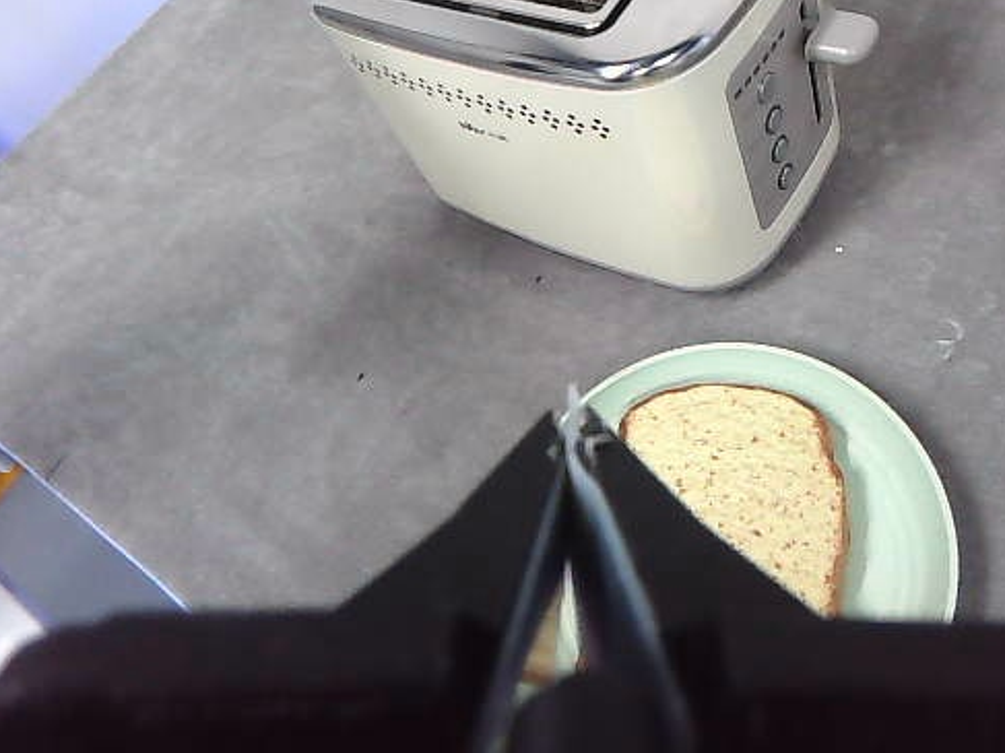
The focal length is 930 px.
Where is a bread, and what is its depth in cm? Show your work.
Pixel: (741, 452)
Edge pixels: (665, 392), (846, 535)
Span in the image = sqrt((846 - 665)^2 + (535 - 392)^2) = 231 px
Actual span: about 10.8 cm
Distance = focal length * actual span / span in the image = 930 * 10.8 / 231 = 43.5 cm
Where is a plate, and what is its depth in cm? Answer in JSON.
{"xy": [900, 572], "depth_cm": 40.4}
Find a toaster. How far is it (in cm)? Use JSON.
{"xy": [618, 97], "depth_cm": 39.4}
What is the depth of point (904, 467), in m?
0.416
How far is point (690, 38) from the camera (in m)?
0.380
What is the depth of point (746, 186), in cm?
45.2
